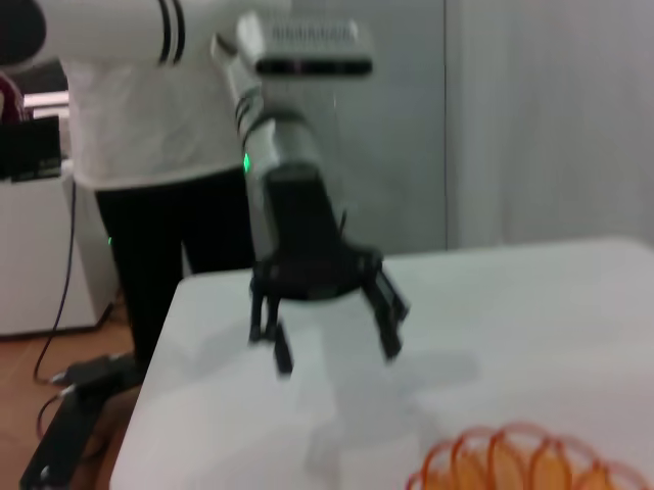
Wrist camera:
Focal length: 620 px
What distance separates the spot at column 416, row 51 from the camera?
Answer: Roughly 1765 millimeters.
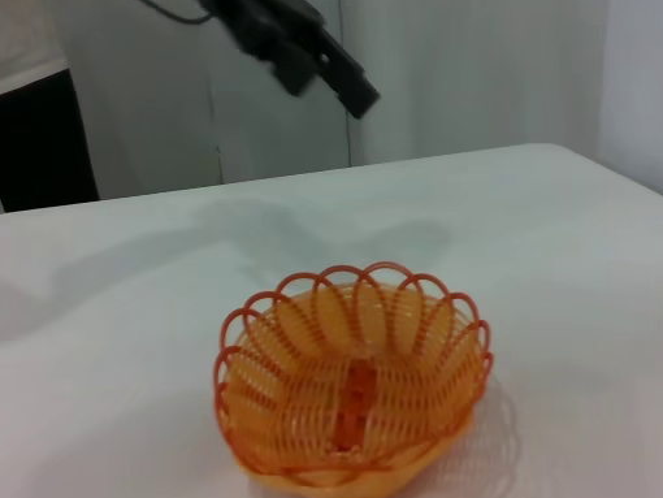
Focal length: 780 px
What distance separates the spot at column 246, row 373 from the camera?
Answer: Roughly 412 millimeters.
